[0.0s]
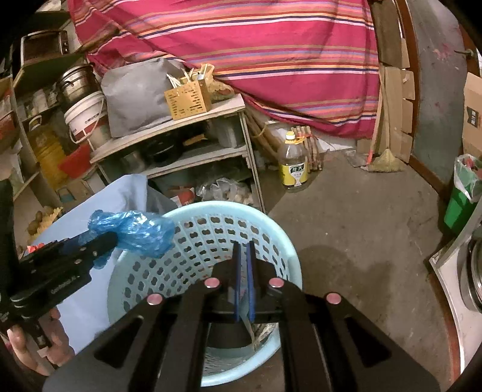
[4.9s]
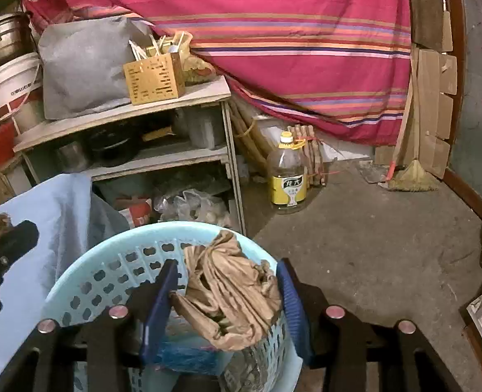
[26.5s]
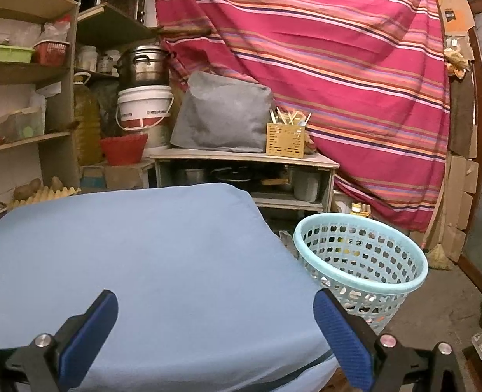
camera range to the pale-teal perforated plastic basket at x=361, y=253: 18.6 in
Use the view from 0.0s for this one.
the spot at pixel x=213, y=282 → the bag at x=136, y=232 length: 5.1 in
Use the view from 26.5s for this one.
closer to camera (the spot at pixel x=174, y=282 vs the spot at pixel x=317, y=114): the spot at pixel x=174, y=282
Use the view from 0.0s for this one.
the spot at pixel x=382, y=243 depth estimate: 25.6 in
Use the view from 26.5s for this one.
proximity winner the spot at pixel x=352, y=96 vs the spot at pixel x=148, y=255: the spot at pixel x=148, y=255
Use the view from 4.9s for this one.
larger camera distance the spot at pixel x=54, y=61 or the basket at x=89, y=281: the spot at pixel x=54, y=61
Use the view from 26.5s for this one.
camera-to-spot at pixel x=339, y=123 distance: 46.6 in
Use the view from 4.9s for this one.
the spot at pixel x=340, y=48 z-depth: 35.9 in
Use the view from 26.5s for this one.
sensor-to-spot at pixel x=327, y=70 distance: 44.6 in
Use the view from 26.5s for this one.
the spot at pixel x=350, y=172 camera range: 49.6 in
